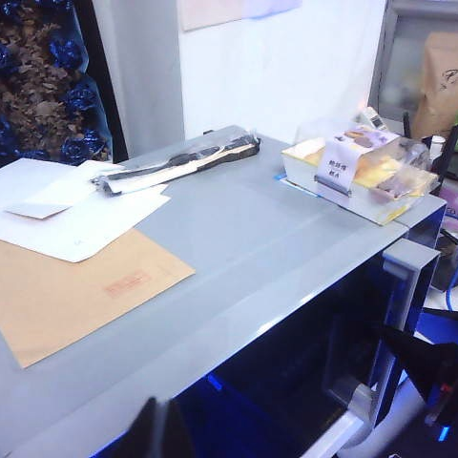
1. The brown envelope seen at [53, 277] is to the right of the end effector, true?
No.
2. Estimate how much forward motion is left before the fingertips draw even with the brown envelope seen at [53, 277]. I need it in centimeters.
About 22.4 cm.
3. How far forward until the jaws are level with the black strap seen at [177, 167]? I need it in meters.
About 0.409 m.
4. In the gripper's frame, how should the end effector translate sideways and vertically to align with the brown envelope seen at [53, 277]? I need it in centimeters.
11.5 cm left, 12.5 cm down.
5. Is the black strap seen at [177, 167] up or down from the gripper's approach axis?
Down.
